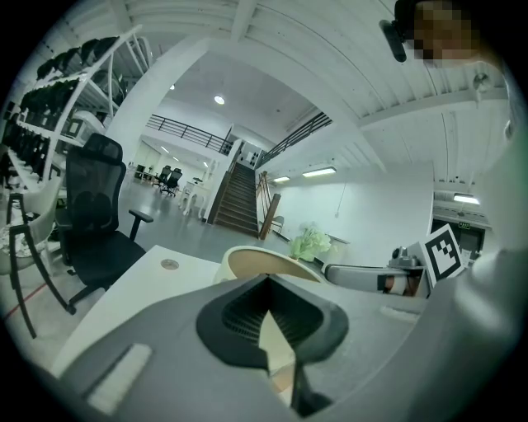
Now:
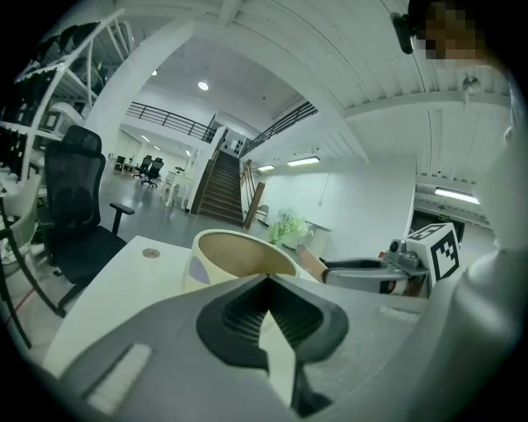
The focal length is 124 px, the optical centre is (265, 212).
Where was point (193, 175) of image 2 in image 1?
[210, 186]
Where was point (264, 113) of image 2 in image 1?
[278, 125]
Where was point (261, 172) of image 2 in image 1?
[277, 183]
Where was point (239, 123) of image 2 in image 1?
[255, 135]
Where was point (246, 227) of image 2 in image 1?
[261, 238]
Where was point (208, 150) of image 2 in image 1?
[225, 162]
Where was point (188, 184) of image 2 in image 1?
[205, 194]
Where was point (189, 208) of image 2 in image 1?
[206, 217]
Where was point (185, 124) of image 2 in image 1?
[202, 136]
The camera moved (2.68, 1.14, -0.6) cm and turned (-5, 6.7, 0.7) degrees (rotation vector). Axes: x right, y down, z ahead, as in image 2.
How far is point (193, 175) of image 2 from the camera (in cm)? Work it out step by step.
In image 1: (210, 186)
Lens distortion: too large to triangulate
Depth ≈ 258.0 cm
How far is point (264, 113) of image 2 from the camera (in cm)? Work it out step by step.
In image 1: (278, 125)
Lens distortion: too large to triangulate
Depth ≈ 450.2 cm
